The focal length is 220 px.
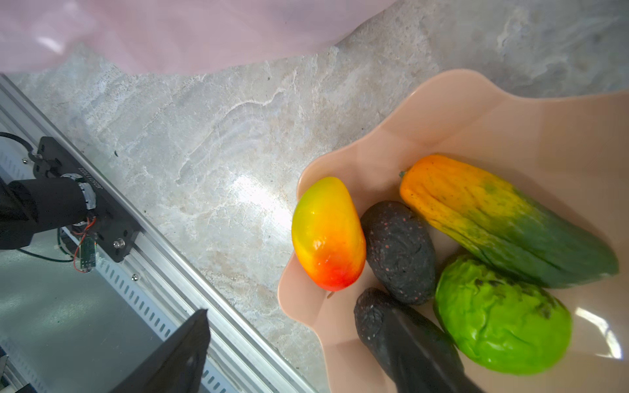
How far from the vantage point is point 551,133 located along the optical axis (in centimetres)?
13.3

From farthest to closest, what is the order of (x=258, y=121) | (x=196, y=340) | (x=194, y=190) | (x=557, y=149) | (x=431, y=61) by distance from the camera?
(x=194, y=190)
(x=258, y=121)
(x=431, y=61)
(x=557, y=149)
(x=196, y=340)

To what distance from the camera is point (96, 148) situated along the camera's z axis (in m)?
0.307

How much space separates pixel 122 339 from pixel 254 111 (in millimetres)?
394

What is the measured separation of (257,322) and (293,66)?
10.80 inches

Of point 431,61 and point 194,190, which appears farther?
point 194,190

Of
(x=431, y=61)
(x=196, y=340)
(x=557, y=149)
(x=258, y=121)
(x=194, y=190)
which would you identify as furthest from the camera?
(x=194, y=190)

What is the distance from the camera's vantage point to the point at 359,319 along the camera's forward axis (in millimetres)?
181

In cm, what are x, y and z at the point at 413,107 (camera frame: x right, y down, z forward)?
(7.2, -5.2, 13.7)

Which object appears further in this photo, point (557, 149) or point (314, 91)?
point (314, 91)

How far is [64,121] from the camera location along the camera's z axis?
31.7 centimetres

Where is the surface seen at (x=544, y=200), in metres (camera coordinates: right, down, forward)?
(0.177, 0.002, 0.158)

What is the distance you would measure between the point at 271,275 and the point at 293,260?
0.293ft

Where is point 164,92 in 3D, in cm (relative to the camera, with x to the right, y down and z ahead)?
(-15.5, -11.5, 25.9)

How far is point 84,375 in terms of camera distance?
1.302ft

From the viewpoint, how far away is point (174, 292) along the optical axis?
30.9 centimetres

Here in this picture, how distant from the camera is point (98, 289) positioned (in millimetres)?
349

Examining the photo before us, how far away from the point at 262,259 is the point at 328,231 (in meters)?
0.140

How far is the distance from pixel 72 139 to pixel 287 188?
1.092 feet

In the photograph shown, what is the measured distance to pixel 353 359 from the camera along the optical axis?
0.634 ft

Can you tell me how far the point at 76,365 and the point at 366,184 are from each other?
588mm

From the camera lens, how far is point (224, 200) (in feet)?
0.850

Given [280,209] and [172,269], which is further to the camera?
[172,269]
